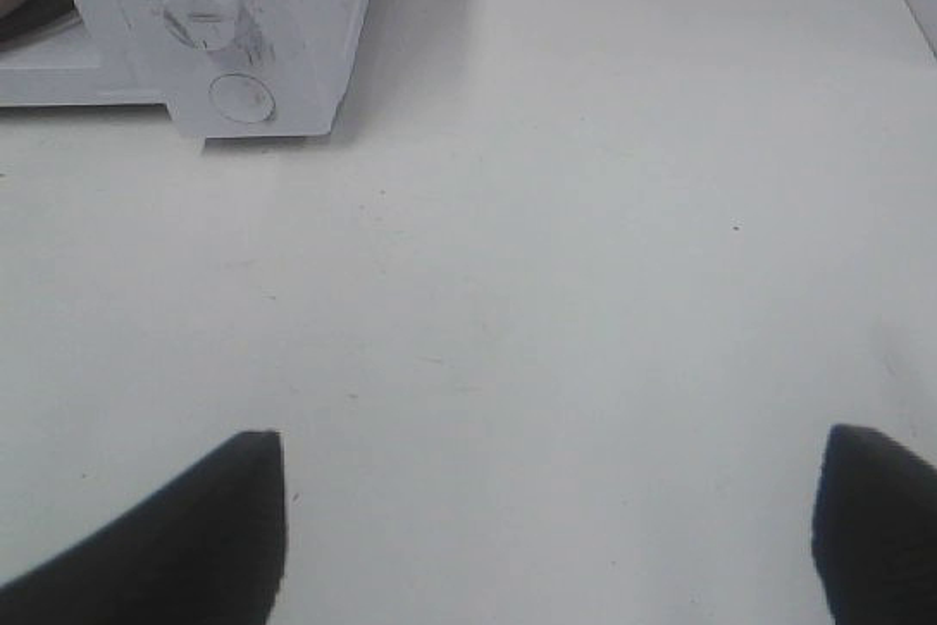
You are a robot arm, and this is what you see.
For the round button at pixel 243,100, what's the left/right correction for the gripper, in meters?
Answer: left 0.171
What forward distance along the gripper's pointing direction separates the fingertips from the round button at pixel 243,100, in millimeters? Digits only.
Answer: 408
